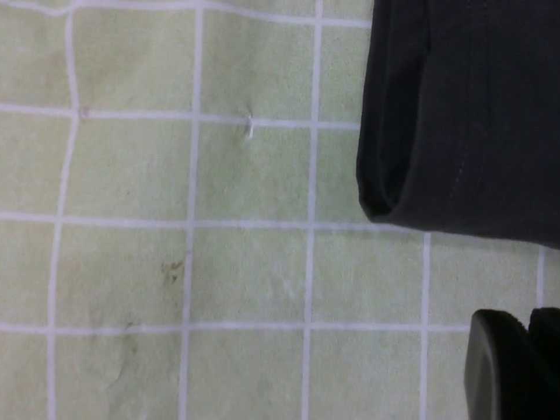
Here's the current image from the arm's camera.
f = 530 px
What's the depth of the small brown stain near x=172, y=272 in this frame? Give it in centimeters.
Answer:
The camera is separated from the small brown stain near x=172, y=272 by 20.2 centimeters.
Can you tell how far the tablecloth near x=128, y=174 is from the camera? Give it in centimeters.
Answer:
The tablecloth near x=128, y=174 lies at roughly 19.0 centimeters from the camera.
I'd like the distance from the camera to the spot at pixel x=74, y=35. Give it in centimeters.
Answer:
The spot at pixel x=74, y=35 lies at roughly 19.4 centimeters from the camera.
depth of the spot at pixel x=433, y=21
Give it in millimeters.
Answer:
The spot at pixel x=433, y=21 has a depth from the camera of 199 millimeters.
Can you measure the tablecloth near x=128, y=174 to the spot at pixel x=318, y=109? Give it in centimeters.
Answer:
The tablecloth near x=128, y=174 and the spot at pixel x=318, y=109 sit about 7.4 centimeters from each other.
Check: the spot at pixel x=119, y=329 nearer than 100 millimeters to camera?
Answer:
No
